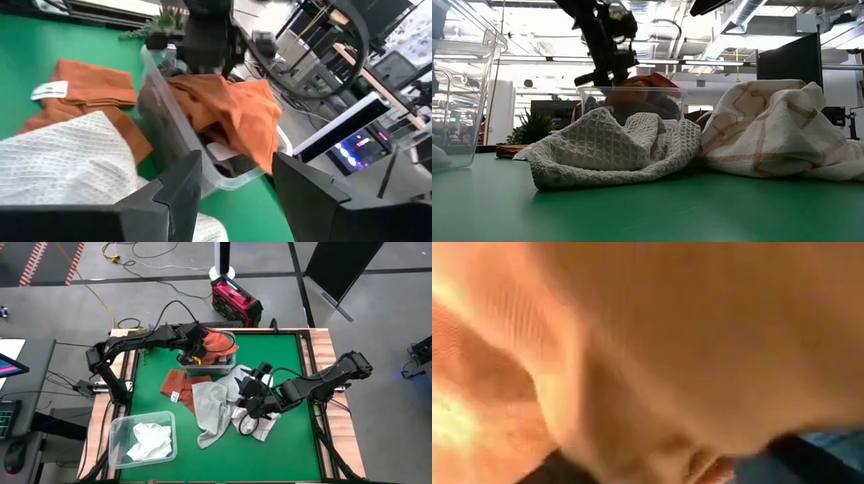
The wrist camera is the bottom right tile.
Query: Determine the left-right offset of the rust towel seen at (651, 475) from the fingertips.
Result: Left: 0.7 cm
